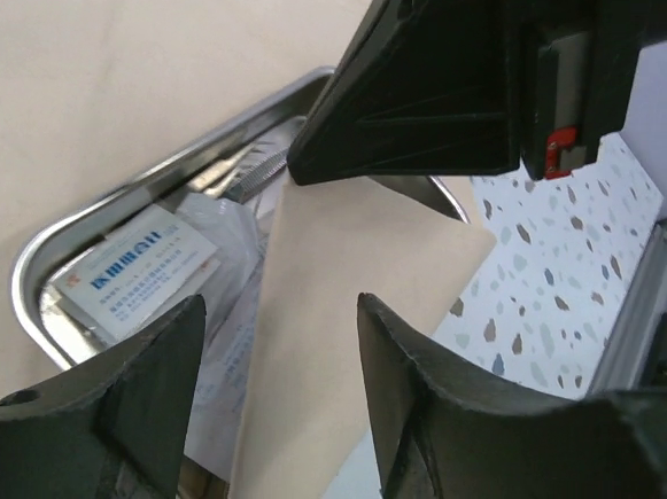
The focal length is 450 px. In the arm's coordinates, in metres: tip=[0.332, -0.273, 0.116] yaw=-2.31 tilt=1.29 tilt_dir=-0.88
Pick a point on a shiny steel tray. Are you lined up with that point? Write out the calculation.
Shiny steel tray: pixel (63, 241)
Going straight down, the gripper lands at: (197, 346)
Error right in the image ≈ -0.072 m
Error up in the image ≈ 0.037 m
Image right, in the arm's axes = (cos(yaw), sin(yaw)) = (cos(-2.31), sin(-2.31)) = (-0.674, -0.739)
Image up, in the arm's axes = (-sin(yaw), cos(yaw)) = (0.739, -0.674)
Move = error right × image right + error up × image up = -0.072 × (-0.674, -0.739) + 0.037 × (0.739, -0.674) = (0.076, 0.028) m
Goal = tip + move = (0.332, -0.273) + (0.076, 0.028) = (0.408, -0.245) m
Length of the move = √(0.076² + 0.028²) = 0.081 m
Lined up (within 0.02 m)? 0.081 ≥ 0.02, so no
